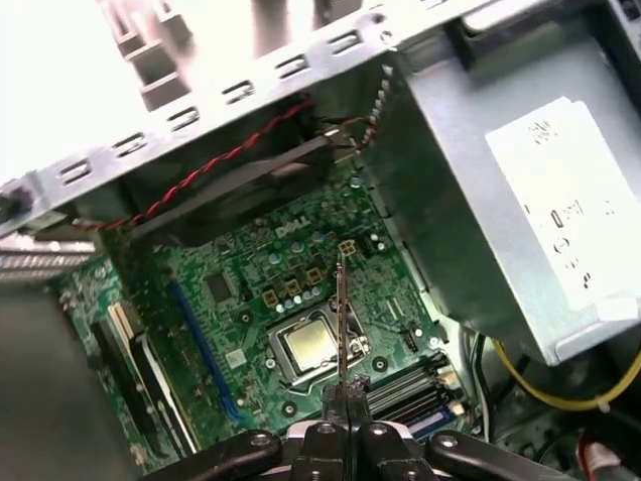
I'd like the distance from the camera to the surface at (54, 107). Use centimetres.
31.7 cm
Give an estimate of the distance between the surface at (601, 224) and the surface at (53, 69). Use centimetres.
38.7 cm
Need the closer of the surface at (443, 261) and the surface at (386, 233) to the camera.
the surface at (443, 261)
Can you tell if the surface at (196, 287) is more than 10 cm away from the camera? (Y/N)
Y
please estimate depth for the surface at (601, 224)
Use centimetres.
15.9 cm
